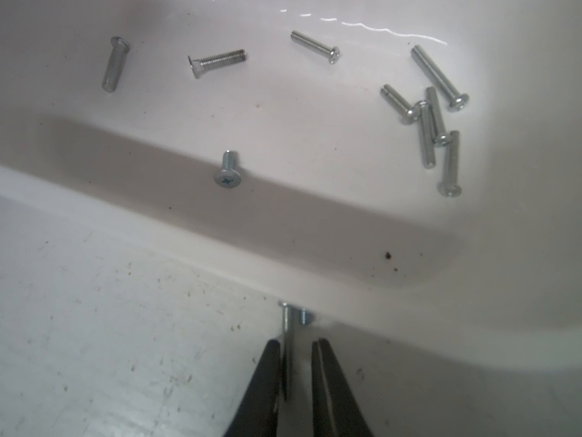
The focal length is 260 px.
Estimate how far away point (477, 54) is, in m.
0.142
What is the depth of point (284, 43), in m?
0.154
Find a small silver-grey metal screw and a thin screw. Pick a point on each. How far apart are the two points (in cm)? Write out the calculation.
Small silver-grey metal screw: at (459, 98), depth: about 13.1 cm
Thin screw: at (228, 180), depth: about 12.2 cm
Difference in the image plane: about 12.3 cm
Depth difference = 13.1 - 12.2 = 0.9 cm
Total distance = sqrt(difference in the image plane^2 + depth difference^2) = sqrt(12.3^2 + 0.9^2) = 12.3 cm
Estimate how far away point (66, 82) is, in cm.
14.8
